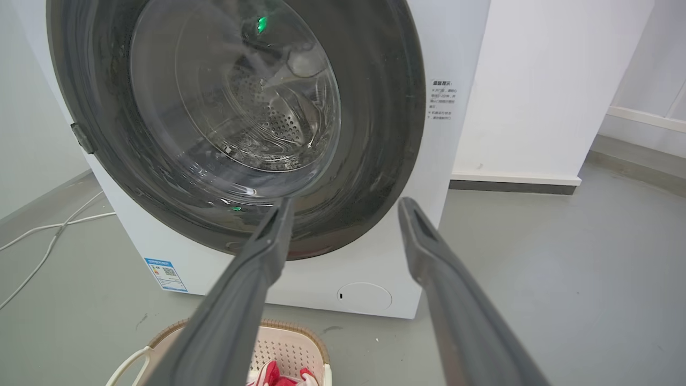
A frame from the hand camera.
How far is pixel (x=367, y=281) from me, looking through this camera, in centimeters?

51.9

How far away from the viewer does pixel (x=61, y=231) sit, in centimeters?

89.6

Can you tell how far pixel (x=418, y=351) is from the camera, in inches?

21.0

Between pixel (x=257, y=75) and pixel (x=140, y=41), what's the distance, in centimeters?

15.0

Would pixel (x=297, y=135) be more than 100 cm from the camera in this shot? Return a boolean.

false

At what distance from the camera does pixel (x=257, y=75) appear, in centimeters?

38.9

